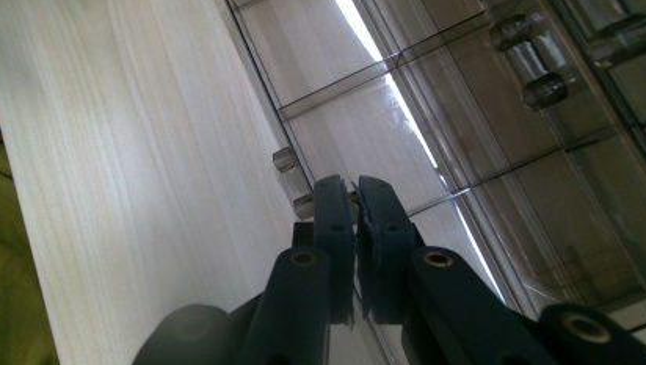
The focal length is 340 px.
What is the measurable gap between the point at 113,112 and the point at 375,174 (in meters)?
0.152

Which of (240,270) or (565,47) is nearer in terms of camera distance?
(565,47)

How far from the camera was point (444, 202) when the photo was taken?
171 mm

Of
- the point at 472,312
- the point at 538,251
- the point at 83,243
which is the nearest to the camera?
the point at 472,312

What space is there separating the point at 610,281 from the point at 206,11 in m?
0.250

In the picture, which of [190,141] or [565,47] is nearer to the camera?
[565,47]

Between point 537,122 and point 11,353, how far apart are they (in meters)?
0.347

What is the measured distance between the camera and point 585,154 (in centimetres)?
16.6

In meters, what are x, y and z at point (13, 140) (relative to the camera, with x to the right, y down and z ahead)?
(-0.182, -0.025, 0.197)

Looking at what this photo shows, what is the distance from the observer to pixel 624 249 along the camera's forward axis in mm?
161

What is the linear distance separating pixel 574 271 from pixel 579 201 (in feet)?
0.111

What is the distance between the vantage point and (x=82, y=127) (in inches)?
7.61

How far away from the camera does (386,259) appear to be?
0.075 metres

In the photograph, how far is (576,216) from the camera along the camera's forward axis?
16.4cm

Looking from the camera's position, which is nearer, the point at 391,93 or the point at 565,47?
the point at 565,47

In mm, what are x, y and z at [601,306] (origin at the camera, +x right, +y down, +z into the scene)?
(130, 58, 159)

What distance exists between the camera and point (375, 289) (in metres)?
0.077

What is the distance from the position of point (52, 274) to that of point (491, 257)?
0.762ft

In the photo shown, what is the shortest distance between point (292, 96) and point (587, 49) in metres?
0.127

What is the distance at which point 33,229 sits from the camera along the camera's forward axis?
0.189m

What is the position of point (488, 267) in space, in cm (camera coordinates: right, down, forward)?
(8.0, 4.1, 16.6)

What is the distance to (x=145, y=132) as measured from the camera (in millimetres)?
189

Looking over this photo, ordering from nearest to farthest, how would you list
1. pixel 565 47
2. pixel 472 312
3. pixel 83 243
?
pixel 472 312
pixel 565 47
pixel 83 243
